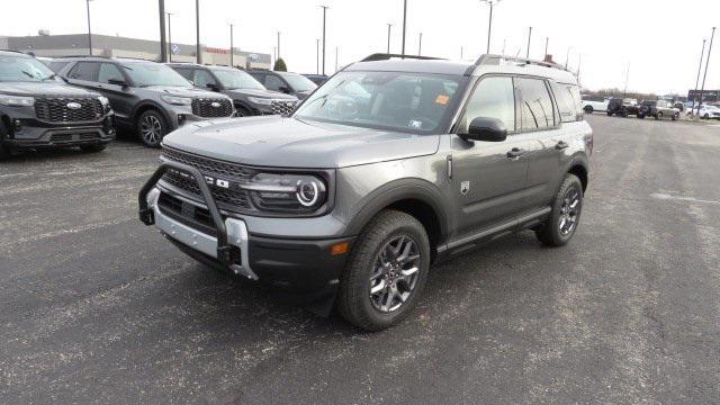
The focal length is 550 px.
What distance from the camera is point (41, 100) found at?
839 centimetres

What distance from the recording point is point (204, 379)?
2971 millimetres

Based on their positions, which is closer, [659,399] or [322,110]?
[659,399]

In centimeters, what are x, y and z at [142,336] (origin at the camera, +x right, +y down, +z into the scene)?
(-134, 83, 338)

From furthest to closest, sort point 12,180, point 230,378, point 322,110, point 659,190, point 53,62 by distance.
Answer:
point 53,62 > point 659,190 > point 12,180 > point 322,110 > point 230,378

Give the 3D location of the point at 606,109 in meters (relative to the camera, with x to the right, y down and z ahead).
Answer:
(23.06, -8.67, 51.16)

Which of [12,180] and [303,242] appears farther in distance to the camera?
[12,180]

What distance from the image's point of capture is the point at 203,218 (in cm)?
336

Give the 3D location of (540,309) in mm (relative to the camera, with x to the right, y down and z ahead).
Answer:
(1361, 810, 4129)

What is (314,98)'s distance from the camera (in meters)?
4.88

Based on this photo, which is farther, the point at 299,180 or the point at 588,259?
the point at 588,259

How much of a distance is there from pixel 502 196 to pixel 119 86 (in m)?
9.33

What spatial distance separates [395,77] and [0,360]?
330cm

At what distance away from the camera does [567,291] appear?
4.53m

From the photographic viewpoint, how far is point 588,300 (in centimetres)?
436

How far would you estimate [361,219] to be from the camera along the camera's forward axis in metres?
3.19

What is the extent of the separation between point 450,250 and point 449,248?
0.09ft

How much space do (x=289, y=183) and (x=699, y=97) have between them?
7616cm

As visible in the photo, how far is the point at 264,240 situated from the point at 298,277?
0.28 metres

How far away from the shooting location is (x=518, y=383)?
3.11 m

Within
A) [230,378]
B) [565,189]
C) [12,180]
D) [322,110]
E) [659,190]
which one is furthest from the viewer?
[659,190]

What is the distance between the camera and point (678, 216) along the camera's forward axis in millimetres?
7551

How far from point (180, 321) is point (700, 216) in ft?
23.5
